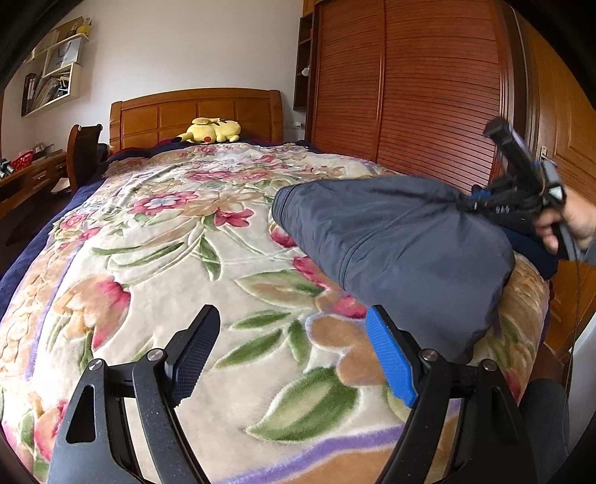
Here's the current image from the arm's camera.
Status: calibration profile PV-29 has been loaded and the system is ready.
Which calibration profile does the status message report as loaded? The status message reports that calibration profile PV-29 has been loaded.
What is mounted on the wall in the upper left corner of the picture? A set of shelves.
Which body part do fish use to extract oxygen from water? Most fish use their gills to extract oxygen from water.
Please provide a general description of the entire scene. The photo shows a bedroom in which a large bed is covered with a floral blanket, and a plush toy rests near the headboard. A dark grey fabric item on the bed is being handled with a black hand-held gripper on the right. Wooden furniture stands around the bed, and the jaws of another gripper appear in the foreground.
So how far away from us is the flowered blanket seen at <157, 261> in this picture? About 323 millimeters.
